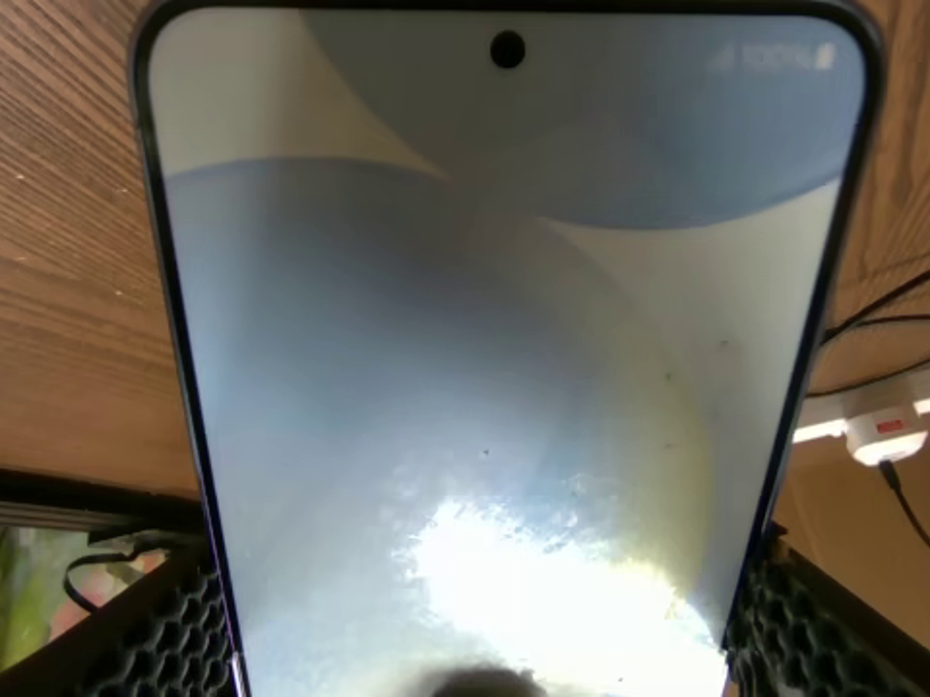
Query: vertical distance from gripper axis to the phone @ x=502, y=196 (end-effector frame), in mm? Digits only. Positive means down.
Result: -58
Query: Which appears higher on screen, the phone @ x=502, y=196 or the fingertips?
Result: the phone @ x=502, y=196
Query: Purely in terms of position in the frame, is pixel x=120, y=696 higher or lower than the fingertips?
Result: lower
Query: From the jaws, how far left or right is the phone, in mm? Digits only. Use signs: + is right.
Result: 6
